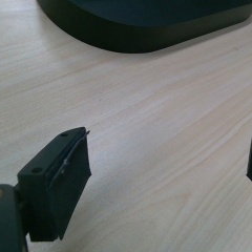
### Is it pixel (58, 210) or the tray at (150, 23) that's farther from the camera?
tray at (150, 23)

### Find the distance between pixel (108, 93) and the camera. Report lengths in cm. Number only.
17.6

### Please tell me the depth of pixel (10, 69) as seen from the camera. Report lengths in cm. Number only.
16.7

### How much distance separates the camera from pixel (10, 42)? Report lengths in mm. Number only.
177

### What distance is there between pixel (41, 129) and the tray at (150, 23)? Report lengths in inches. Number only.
4.6

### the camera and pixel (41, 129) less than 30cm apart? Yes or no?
Yes

